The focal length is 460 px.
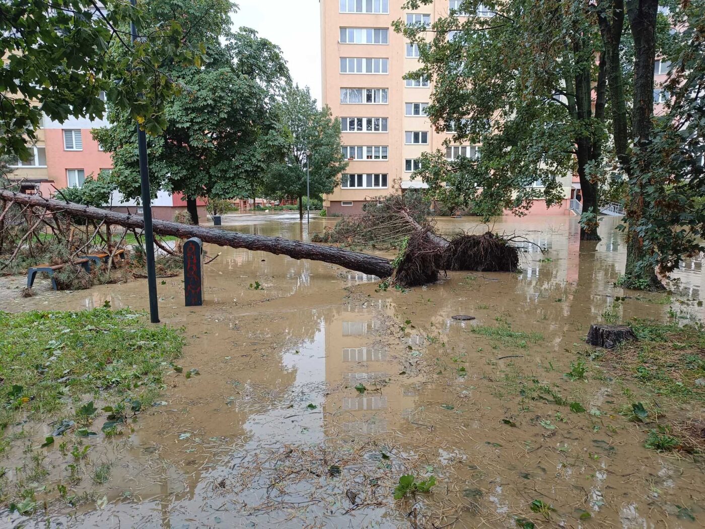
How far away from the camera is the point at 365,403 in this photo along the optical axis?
15.1 feet

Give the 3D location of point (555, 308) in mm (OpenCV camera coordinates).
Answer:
(3978, 853, 9023)

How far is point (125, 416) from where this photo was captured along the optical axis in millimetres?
4203

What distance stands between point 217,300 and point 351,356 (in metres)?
4.67

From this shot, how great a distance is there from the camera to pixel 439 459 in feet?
11.5

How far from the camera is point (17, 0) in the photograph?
3.62m

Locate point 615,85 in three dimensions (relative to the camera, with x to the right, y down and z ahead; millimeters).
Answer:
(6201, -4227, 10883)

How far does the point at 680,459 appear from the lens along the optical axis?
11.3ft

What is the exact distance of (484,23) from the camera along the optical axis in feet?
52.5

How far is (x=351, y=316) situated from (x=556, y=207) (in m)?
46.4

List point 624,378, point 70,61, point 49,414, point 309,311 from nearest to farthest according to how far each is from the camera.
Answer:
point 70,61 → point 49,414 → point 624,378 → point 309,311

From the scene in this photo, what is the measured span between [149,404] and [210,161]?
1946 centimetres

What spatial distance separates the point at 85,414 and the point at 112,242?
12.1 m

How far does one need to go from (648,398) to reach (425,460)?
2593 mm

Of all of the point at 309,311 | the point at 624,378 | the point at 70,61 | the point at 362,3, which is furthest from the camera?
the point at 362,3

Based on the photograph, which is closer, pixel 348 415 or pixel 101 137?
pixel 348 415

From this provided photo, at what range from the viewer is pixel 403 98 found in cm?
4328

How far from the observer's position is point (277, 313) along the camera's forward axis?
884 centimetres

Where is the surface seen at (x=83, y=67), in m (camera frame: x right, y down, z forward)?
(-2.31, -1.70, 3.96)

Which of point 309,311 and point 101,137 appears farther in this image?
point 101,137

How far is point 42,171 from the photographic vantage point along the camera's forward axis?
1241 inches

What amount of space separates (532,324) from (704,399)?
331 centimetres

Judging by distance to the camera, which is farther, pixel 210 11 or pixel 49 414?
pixel 210 11
